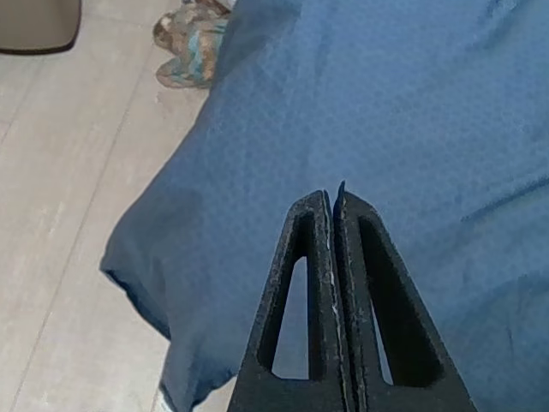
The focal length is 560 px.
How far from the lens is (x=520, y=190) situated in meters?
0.33

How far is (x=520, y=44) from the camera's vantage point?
368 millimetres

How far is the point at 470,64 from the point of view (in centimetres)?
35.5

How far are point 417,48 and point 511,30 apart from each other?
2.81 inches

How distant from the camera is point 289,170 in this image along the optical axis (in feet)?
1.09

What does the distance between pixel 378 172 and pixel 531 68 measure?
12.8 centimetres

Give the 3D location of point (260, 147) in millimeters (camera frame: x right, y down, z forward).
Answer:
(-8, -35, 339)

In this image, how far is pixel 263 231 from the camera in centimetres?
34.1

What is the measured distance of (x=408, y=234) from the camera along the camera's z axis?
1.055 feet

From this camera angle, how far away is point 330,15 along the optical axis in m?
0.36

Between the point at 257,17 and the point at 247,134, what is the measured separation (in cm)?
8.3

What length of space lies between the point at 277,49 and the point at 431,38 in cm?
9.8

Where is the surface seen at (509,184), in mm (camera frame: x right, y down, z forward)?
(138, -12, 328)

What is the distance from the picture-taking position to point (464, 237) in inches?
12.64

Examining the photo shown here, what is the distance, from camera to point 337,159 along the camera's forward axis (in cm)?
33.0

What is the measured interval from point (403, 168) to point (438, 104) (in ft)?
0.16

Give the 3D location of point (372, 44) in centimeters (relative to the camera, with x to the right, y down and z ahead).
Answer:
(6.2, -10.1, 35.4)

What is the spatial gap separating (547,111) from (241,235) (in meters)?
0.20
